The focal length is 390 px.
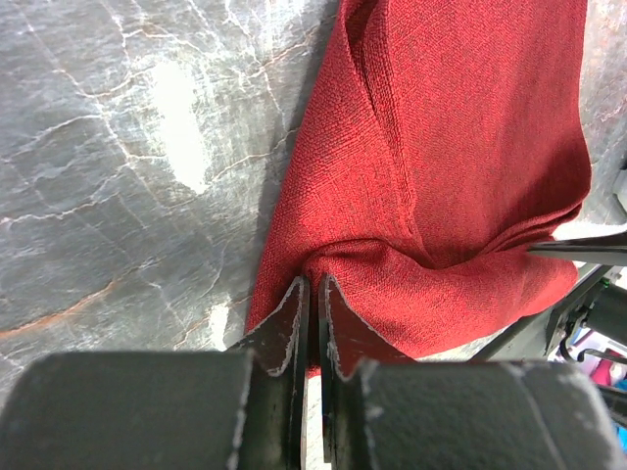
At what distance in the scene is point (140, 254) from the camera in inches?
4.45

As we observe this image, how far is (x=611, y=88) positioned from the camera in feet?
0.935

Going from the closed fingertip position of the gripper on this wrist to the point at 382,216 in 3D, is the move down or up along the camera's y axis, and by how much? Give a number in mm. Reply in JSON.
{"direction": "up", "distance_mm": 27}

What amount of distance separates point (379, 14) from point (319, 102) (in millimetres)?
36

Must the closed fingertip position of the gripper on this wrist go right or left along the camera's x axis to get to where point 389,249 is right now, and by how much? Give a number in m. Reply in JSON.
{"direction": "right", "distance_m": 0.033}

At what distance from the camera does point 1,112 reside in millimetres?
82

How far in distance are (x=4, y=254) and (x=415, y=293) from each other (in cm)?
15.3

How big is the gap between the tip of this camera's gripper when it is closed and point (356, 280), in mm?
20

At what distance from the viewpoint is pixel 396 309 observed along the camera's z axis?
0.579ft

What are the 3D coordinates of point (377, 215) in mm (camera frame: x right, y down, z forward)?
(25, -9, 164)

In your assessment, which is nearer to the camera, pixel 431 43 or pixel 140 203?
pixel 140 203

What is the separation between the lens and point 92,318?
0.111m

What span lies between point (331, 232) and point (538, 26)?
155 millimetres

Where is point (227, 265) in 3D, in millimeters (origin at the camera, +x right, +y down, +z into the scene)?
(-32, 10, 134)

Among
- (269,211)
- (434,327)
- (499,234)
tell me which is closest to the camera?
(269,211)

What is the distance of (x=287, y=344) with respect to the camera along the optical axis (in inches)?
3.25

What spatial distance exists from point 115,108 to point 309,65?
60mm

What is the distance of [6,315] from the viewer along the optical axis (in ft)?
0.320

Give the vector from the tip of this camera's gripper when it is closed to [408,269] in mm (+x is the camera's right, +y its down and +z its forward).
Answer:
(43, -3, 30)

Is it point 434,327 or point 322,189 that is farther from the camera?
point 434,327

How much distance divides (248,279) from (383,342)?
7.1 centimetres

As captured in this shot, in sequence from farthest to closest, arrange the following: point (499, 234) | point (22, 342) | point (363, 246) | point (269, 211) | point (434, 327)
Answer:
point (499, 234) > point (434, 327) > point (363, 246) > point (269, 211) > point (22, 342)

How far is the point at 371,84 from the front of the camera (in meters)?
0.136

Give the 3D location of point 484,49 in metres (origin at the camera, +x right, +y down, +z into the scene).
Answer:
(0.075, -0.085, 0.173)

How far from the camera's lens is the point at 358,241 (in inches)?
6.37

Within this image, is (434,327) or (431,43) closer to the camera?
(431,43)

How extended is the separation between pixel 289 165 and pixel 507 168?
161 mm
